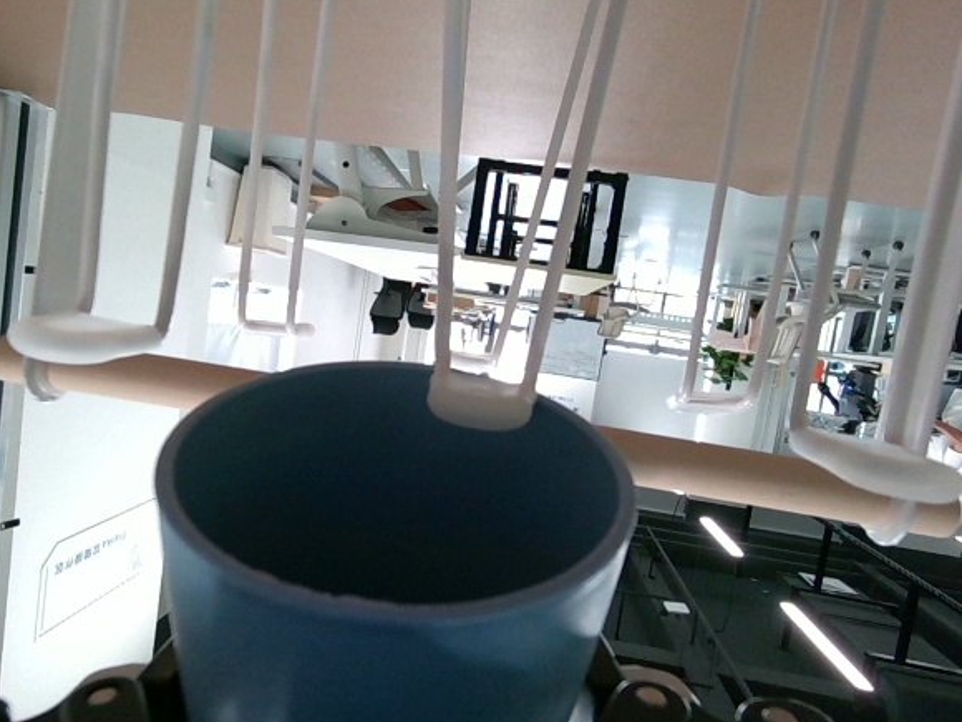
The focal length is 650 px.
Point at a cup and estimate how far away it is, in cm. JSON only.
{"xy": [392, 576], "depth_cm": 14.2}
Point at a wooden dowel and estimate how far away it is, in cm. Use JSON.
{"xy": [720, 473], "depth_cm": 15.4}
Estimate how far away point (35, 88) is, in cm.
51.6
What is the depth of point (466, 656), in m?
0.074
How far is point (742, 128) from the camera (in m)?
0.381
